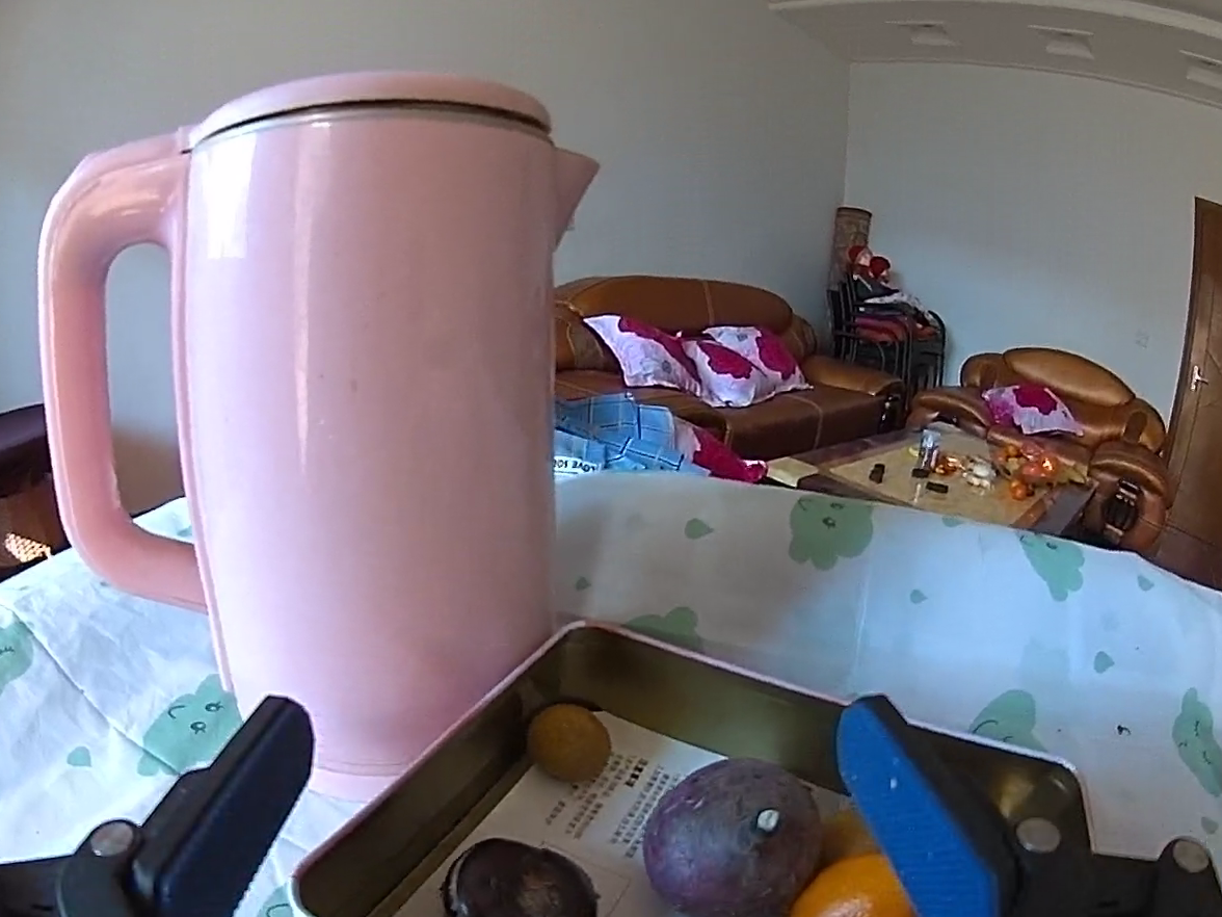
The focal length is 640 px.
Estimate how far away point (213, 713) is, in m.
0.23
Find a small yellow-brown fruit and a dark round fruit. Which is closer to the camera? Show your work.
Small yellow-brown fruit: pixel (568, 742), depth: about 20.9 cm
Dark round fruit: pixel (522, 907), depth: about 13.9 cm
Comparison: 13.9 < 20.9
Closer: dark round fruit
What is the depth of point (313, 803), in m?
0.20
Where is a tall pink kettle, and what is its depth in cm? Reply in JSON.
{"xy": [374, 434], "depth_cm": 16.5}
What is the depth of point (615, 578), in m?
0.31
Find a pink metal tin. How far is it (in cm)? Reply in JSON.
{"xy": [426, 860], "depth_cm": 17.8}
